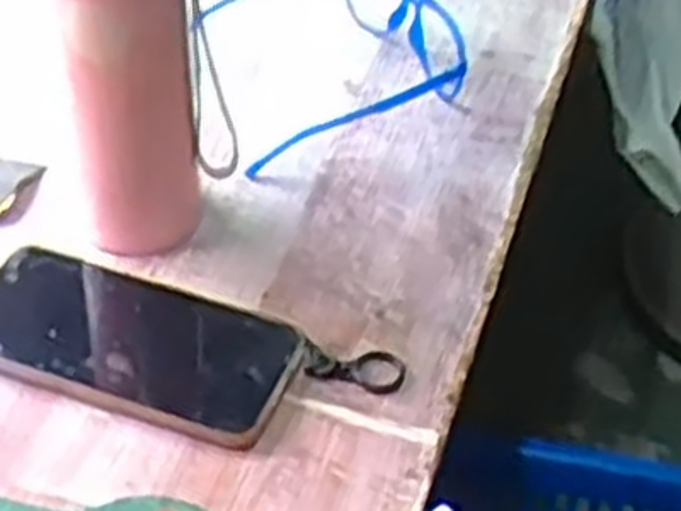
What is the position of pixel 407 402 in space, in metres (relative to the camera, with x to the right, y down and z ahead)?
(0.032, 0.070, 0.594)

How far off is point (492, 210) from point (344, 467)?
20.3 centimetres

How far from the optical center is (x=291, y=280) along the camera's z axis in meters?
0.647

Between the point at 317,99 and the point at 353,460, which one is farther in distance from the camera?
the point at 317,99

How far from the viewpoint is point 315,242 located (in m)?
0.677

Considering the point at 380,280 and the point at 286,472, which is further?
the point at 380,280

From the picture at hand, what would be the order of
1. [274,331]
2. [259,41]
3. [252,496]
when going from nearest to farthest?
[252,496]
[274,331]
[259,41]

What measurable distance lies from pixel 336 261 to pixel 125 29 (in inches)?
6.56

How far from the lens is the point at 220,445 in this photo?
1.863 feet

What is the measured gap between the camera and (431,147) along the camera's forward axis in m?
0.742

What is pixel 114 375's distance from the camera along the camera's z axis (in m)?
0.598

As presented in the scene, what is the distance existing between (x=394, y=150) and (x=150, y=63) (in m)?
0.189

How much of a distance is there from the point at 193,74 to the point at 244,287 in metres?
0.111

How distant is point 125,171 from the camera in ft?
2.088

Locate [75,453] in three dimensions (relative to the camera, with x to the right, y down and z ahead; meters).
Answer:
(-0.121, 0.091, 0.570)

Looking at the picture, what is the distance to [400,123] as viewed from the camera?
29.43 inches

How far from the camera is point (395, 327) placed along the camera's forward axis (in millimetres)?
631

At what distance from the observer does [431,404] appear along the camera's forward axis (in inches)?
23.38

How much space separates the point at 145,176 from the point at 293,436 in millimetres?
160

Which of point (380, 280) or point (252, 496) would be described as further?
point (380, 280)

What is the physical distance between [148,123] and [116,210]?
0.056m

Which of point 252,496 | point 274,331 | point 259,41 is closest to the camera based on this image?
point 252,496

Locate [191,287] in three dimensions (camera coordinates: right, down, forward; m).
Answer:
(-0.077, 0.016, 0.643)
